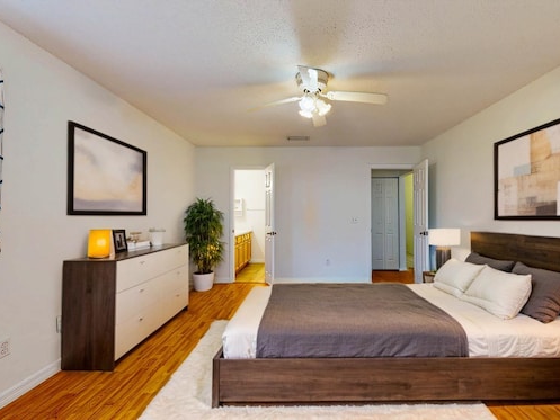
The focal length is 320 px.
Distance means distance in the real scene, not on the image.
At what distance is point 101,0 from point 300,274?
468 cm

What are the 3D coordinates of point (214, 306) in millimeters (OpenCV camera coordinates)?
(-861, 1299, 4396)

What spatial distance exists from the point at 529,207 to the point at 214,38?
9.85 ft

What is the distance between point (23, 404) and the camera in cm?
223

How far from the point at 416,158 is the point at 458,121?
156cm

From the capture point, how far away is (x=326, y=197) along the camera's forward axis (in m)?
5.70

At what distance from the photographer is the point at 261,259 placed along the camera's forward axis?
26.8 feet

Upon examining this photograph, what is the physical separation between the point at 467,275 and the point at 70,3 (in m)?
3.54

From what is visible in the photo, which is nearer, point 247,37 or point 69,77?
point 247,37

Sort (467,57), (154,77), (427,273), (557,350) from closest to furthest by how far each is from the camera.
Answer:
(557,350)
(467,57)
(154,77)
(427,273)

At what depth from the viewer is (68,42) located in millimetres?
2393

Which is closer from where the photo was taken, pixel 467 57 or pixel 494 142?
pixel 467 57

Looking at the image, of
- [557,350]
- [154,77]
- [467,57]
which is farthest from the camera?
[154,77]

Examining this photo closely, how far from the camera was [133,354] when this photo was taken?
9.78 feet

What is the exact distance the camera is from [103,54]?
256 cm

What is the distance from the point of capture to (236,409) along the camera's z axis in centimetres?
207

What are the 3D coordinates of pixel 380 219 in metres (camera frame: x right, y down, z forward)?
(2.23, 0.20, 7.00)

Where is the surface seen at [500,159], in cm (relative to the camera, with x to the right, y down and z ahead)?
(230, -53, 322)

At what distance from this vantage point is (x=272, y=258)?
5.36 m

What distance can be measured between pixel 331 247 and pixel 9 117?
455cm

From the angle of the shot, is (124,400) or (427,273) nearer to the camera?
(124,400)

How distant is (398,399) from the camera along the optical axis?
203 cm

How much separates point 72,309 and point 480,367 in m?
3.02
